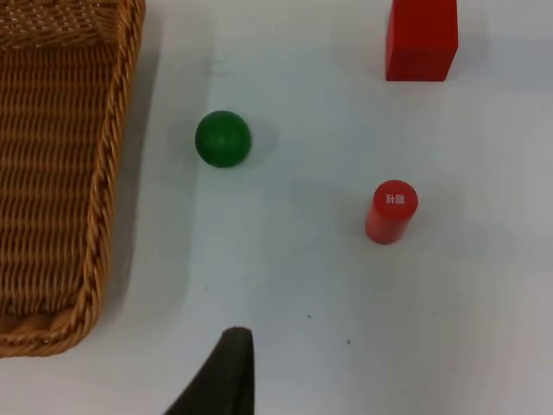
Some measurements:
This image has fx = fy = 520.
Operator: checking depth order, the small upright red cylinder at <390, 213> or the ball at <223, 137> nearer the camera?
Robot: small upright red cylinder
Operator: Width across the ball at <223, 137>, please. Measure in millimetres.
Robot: 44
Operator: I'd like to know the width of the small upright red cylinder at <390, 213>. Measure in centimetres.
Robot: 2.7
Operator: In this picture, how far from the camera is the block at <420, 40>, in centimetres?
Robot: 39.4
